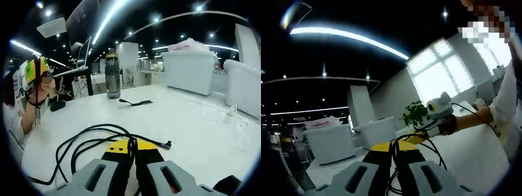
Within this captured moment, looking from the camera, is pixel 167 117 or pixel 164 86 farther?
pixel 164 86

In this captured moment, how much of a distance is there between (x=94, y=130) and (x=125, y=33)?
4.732 metres

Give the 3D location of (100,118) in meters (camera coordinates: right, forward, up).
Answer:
(-0.108, 0.249, -0.064)

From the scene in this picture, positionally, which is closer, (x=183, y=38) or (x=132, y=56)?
(x=183, y=38)

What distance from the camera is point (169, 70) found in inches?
23.83

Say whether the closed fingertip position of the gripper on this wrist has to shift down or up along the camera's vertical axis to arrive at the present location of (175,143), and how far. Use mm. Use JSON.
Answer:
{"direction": "down", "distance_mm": 39}

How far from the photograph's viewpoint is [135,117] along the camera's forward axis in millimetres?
259

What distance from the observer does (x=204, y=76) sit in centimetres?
38.8

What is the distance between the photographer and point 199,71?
0.408 meters

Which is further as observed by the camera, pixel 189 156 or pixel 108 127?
pixel 108 127

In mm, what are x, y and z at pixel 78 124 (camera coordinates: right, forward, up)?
(-172, 210, -79)

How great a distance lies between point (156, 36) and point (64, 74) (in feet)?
15.927

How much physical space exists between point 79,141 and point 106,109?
0.175 meters

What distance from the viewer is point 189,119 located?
0.224 metres

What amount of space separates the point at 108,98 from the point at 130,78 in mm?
4284

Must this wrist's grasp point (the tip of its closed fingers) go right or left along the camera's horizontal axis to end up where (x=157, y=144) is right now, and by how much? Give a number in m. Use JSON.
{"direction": "right", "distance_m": 0.034}

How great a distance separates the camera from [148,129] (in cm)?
20.3

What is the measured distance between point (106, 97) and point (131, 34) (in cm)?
439.8

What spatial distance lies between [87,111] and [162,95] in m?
0.381

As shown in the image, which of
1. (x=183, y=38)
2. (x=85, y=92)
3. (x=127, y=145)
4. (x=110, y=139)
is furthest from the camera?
(x=183, y=38)

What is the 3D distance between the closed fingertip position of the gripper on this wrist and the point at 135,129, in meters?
0.078

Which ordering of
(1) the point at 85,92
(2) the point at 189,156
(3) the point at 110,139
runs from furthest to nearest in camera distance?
(1) the point at 85,92, (3) the point at 110,139, (2) the point at 189,156

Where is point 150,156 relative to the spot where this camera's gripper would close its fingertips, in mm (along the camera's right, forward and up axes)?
(3, -62, 1)

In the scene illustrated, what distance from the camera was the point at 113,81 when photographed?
401 millimetres

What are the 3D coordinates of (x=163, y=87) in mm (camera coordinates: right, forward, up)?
(232, 666, 91)

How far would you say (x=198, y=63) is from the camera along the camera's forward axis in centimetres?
38.8

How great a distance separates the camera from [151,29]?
3.099 meters
